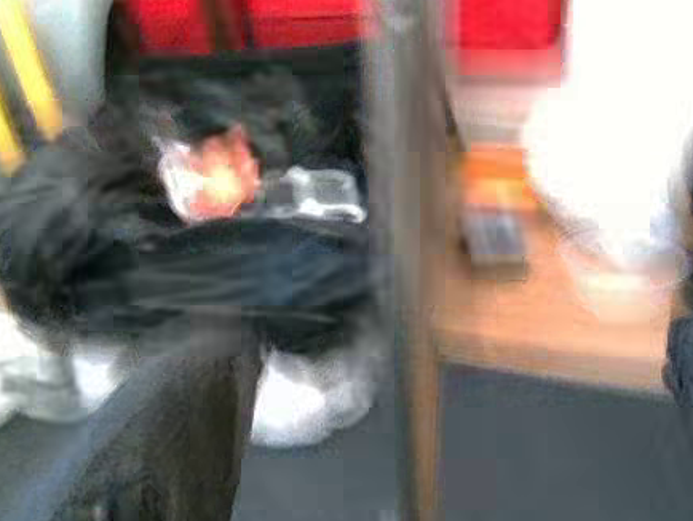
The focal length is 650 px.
<question>How much distance lies between the surface at (272, 393) and the surface at (139, 477), point to point (centimetres)?</question>
<answer>58.4 cm</answer>
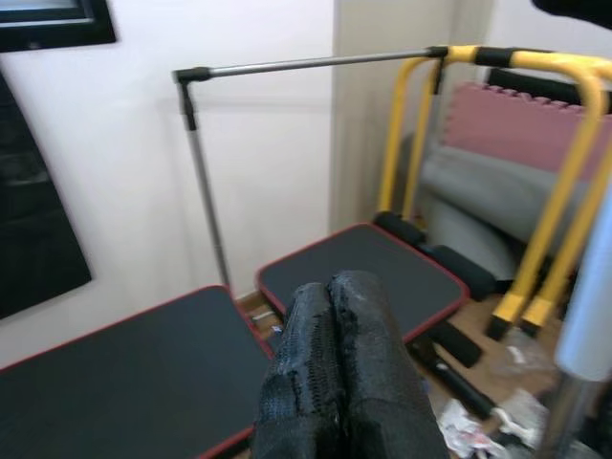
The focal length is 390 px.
<question>How much distance lies between the surface at (68, 112) and the surface at (56, 110), point to point (centimetres)?</question>
<answer>1.8 cm</answer>
